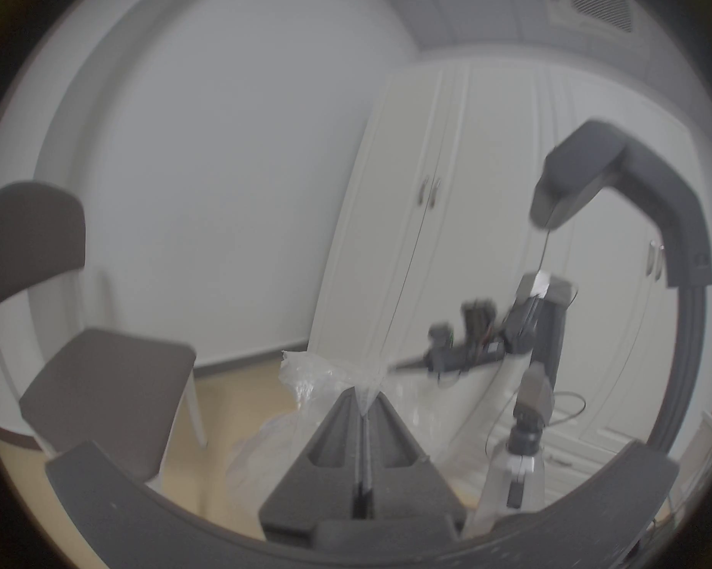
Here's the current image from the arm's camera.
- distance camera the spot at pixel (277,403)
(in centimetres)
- 82.7 centimetres
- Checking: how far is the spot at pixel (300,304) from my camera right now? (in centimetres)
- 114.3 centimetres
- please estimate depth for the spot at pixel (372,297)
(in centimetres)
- 77.2 centimetres
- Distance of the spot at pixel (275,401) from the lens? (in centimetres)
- 83.2 centimetres
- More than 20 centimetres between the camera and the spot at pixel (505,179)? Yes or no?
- Yes
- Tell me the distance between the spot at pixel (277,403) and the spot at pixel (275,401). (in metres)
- 0.013 metres
